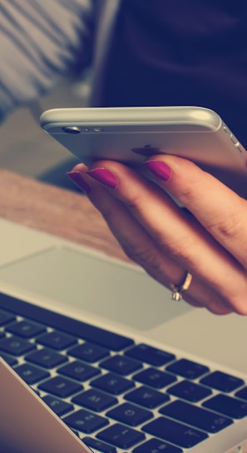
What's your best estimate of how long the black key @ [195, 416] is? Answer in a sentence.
I'd guess 0.026 metres.

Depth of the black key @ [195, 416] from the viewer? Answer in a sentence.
The black key @ [195, 416] sits about 0.488 metres away.

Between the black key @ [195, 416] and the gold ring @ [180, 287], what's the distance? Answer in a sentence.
My estimate is 0.084 metres.

